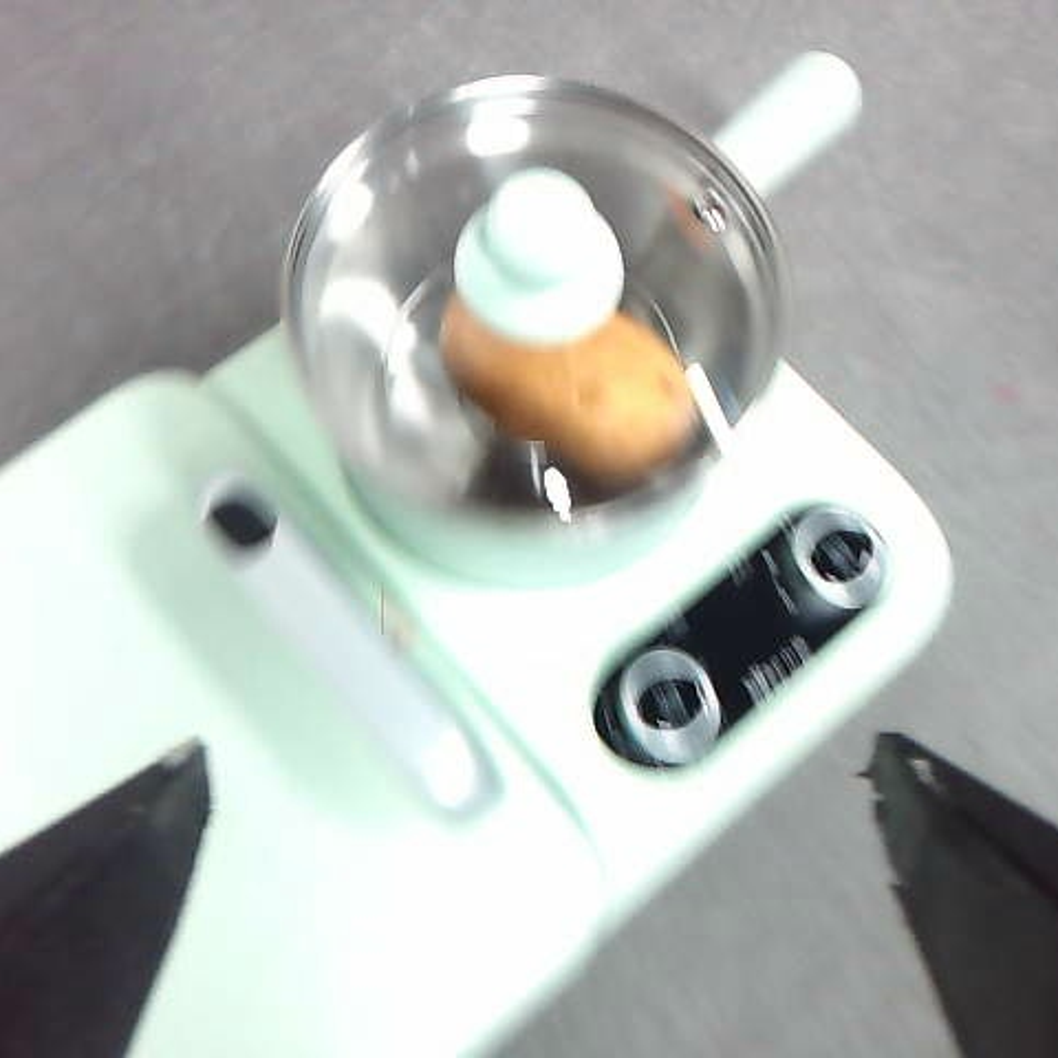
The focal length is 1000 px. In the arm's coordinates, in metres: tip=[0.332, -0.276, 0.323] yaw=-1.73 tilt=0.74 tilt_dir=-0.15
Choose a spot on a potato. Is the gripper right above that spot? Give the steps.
Potato: pixel (571, 397)
Going straight down, the gripper lands at: (555, 870)
Error right in the image ≈ 0.006 m
Error up in the image ≈ 0.138 m
Image right, in the arm's axes = (cos(yaw), sin(yaw)) = (cos(-1.73), sin(-1.73)) = (-0.159, -0.987)
Image up, in the arm's axes = (-sin(yaw), cos(yaw)) = (0.987, -0.159)
Move = error right × image right + error up × image up = 0.006 × (-0.159, -0.987) + 0.138 × (0.987, -0.159) = (0.135, -0.028) m
New position = tip + move = (0.332, -0.276) + (0.135, -0.028) = (0.467, -0.304) m
Distance to move = √(0.135² + (-0.028)²) = 0.138 m
Lined up (within 0.02 m)? 0.138 ≥ 0.02, so no
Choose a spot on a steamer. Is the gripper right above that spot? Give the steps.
Steamer: pixel (486, 541)
Going straight down, the gripper lands at: (555, 870)
Error right in the image ≈ -0.020 m
Error up in the image ≈ 0.094 m
Image right, in the arm's axes = (cos(yaw), sin(yaw)) = (cos(-1.73), sin(-1.73)) = (-0.159, -0.987)
Image up, in the arm's axes = (-sin(yaw), cos(yaw)) = (0.987, -0.159)
Move = error right × image right + error up × image up = -0.020 × (-0.159, -0.987) + 0.094 × (0.987, -0.159) = (0.096, 0.005) m
New position = tip + move = (0.332, -0.276) + (0.096, 0.005) = (0.428, -0.271) m
Distance to move = √(0.096² + 0.005²) = 0.096 m
Lined up (within 0.02 m)? 0.096 ≥ 0.02, so no
